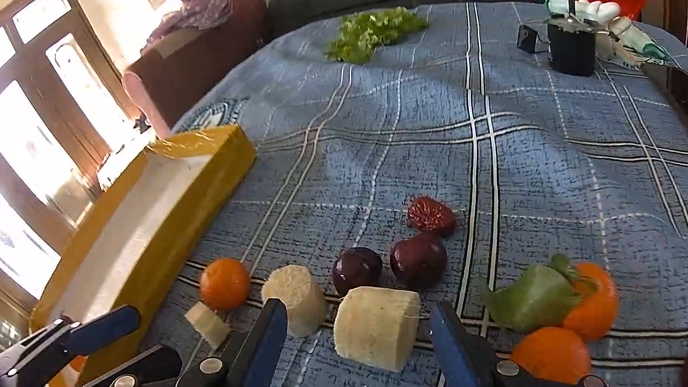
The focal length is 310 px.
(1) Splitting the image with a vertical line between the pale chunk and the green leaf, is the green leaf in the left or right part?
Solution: right
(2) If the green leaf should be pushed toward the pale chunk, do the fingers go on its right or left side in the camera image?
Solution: right
